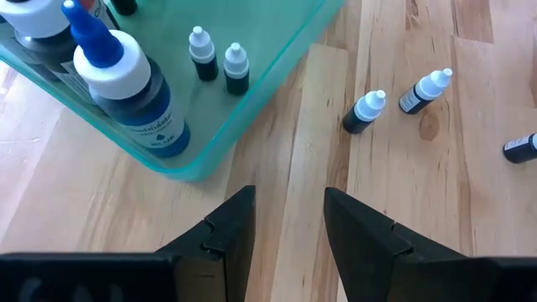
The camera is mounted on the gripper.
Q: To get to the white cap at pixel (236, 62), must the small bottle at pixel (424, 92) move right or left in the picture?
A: left
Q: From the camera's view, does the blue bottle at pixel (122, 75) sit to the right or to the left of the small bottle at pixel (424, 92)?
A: left
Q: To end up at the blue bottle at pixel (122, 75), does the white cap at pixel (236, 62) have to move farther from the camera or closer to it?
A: closer
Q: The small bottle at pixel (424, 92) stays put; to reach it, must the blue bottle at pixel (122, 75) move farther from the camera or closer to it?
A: farther
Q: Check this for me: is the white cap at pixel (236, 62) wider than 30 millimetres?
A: no
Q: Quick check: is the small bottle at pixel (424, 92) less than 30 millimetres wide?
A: yes
